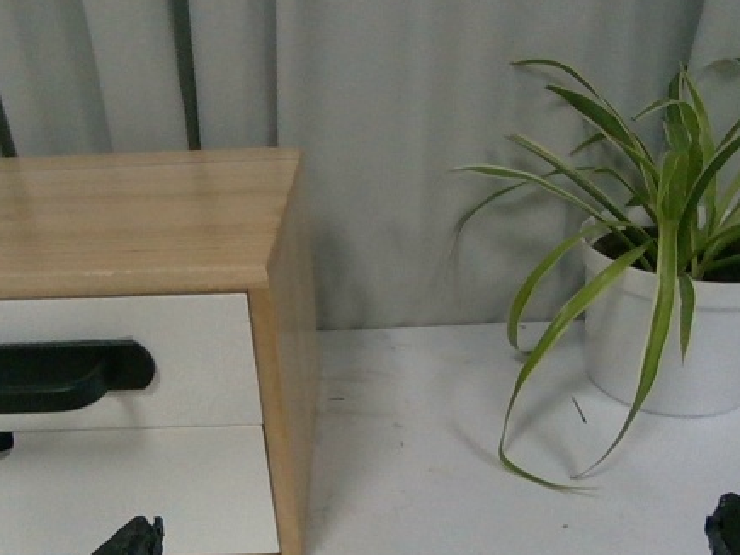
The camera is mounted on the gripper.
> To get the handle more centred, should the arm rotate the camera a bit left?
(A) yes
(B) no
A
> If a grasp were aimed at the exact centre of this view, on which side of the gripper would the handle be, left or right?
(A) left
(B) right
A
